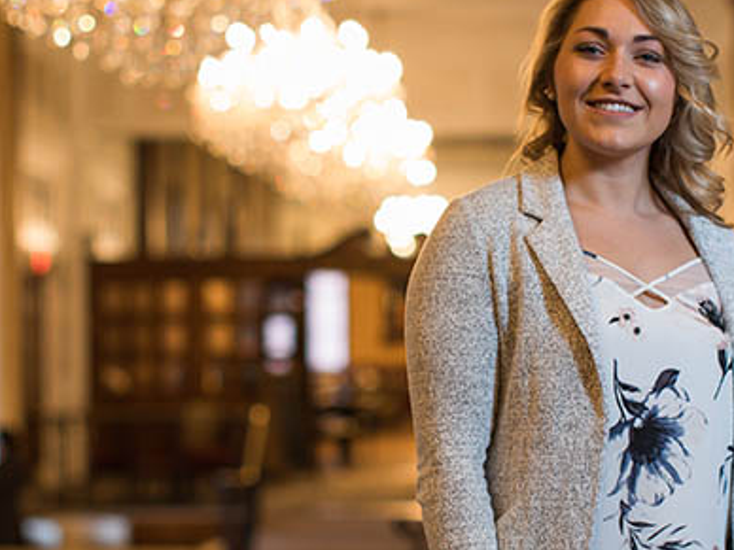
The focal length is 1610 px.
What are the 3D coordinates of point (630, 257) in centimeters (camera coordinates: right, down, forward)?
(33, -2, 202)

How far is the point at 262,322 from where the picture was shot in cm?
1626

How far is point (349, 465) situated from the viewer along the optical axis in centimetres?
1812

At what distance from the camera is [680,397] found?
1930 millimetres

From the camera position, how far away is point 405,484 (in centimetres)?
1601

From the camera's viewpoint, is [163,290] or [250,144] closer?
[250,144]

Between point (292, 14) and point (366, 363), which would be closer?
point (292, 14)

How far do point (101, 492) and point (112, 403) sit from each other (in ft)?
3.38

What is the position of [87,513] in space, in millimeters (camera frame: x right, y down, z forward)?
(-2389, 2043, 13887)

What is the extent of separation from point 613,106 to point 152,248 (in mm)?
17679

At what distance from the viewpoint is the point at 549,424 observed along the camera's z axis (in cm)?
188

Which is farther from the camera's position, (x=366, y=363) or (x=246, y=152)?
(x=366, y=363)

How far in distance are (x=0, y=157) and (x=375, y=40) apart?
4.29 m

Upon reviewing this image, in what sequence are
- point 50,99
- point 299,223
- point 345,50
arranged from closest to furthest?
point 345,50
point 50,99
point 299,223

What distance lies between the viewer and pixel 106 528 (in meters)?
11.7

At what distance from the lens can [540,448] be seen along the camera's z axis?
188 centimetres

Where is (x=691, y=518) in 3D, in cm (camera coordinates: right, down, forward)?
(39, 30, 194)

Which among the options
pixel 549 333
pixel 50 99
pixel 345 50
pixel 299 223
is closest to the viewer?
pixel 549 333

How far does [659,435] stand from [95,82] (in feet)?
50.0

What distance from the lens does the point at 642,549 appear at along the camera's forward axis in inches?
75.4

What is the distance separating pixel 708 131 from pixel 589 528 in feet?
1.85

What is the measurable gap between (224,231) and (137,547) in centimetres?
949

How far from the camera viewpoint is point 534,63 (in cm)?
209
